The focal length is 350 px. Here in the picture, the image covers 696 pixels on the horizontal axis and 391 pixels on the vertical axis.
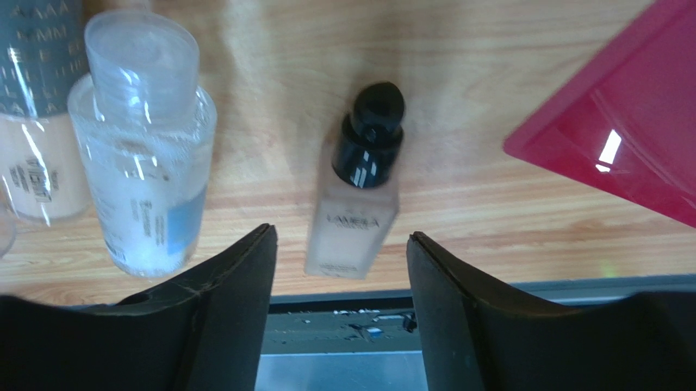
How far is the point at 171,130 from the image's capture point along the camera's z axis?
0.108 metres

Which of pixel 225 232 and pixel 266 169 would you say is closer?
pixel 266 169

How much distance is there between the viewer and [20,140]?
0.113m

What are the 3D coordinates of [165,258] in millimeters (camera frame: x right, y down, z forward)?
(-78, 28, 152)

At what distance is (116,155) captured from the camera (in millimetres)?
111

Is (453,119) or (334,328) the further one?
(334,328)

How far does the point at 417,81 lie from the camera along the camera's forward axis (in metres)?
0.127

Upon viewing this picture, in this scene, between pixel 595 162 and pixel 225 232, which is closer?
pixel 595 162

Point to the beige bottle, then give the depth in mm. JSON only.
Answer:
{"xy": [356, 196], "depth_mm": 136}

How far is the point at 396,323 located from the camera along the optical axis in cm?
31.7

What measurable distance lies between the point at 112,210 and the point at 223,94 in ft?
0.199

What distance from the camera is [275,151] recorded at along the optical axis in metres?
0.157

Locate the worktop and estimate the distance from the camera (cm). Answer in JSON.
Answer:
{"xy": [269, 65], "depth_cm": 12.3}

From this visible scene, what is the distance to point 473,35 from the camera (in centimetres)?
11.2

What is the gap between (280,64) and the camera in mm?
123

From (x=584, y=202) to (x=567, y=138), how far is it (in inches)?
2.14

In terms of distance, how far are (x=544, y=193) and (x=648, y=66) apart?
72 millimetres

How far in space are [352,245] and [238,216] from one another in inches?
3.08

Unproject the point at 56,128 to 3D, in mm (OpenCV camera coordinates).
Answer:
(-93, -21, 112)
